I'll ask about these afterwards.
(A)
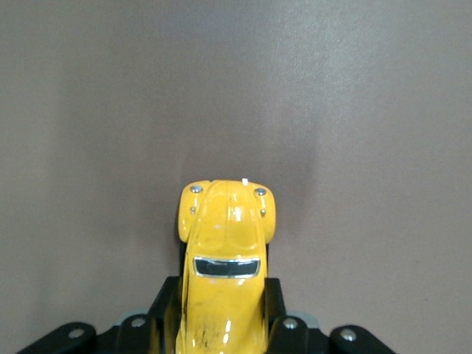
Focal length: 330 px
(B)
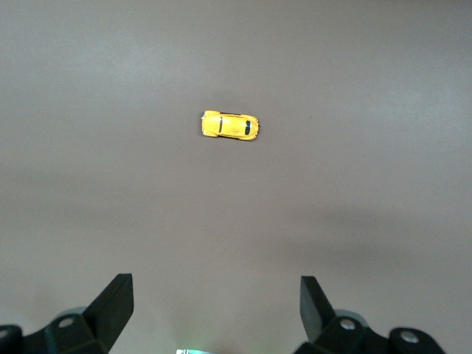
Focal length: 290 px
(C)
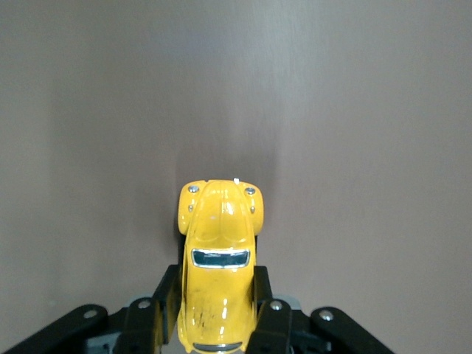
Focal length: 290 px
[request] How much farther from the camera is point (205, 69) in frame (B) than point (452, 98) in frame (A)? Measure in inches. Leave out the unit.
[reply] 14.2
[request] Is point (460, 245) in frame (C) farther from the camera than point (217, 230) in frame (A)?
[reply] Yes.
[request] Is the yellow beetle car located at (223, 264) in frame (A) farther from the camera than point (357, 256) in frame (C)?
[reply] No.
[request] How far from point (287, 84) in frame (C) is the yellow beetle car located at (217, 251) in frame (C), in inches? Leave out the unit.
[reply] 4.4
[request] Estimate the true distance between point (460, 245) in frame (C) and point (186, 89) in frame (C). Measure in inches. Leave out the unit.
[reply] 8.4
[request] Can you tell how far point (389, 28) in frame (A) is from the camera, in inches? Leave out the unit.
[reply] 6.9
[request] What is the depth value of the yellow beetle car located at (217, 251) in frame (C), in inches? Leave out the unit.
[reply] 5.4
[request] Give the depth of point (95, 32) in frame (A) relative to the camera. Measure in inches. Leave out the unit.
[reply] 6.8
